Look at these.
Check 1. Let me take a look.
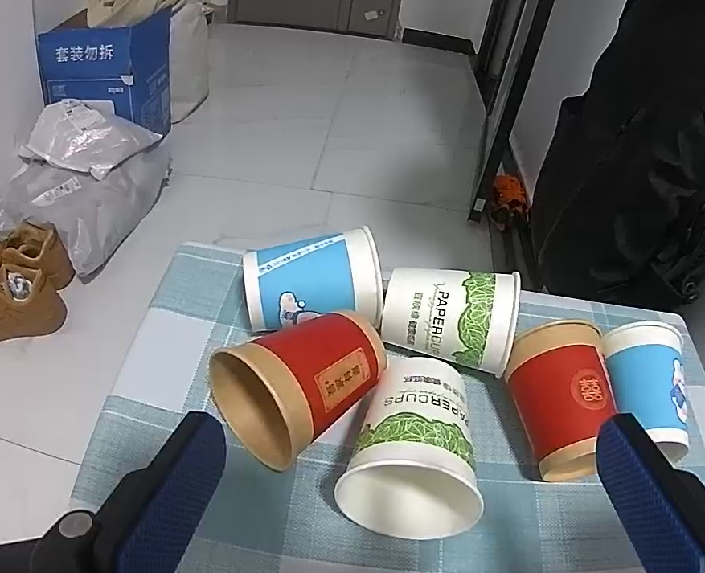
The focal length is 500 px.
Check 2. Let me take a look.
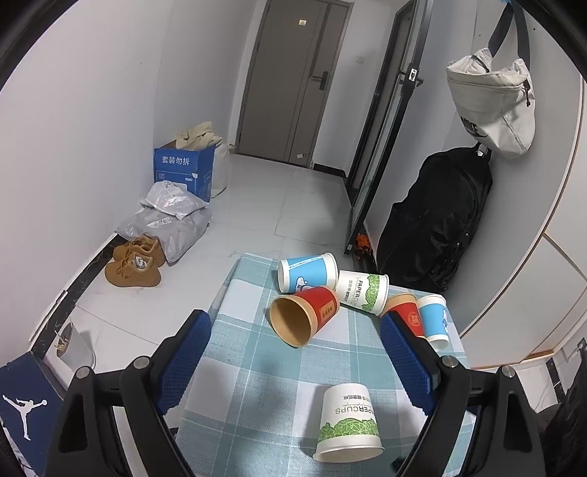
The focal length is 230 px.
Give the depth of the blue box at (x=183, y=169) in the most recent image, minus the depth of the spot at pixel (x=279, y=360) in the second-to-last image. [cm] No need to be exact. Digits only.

81

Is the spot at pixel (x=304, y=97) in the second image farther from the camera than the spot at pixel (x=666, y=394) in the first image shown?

yes

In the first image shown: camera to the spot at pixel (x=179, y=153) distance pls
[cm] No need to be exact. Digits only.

121

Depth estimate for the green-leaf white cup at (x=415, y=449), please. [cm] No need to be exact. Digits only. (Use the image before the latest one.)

20

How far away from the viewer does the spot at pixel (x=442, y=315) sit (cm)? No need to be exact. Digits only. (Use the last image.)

30

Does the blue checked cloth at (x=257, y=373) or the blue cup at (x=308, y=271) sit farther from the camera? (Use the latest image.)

blue cup

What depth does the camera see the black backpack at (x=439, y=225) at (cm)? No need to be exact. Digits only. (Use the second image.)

46

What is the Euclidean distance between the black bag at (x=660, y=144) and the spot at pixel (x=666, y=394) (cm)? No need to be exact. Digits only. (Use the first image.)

26

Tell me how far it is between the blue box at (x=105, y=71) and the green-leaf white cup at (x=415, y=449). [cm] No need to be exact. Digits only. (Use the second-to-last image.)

110

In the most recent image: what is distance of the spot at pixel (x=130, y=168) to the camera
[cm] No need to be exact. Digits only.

83

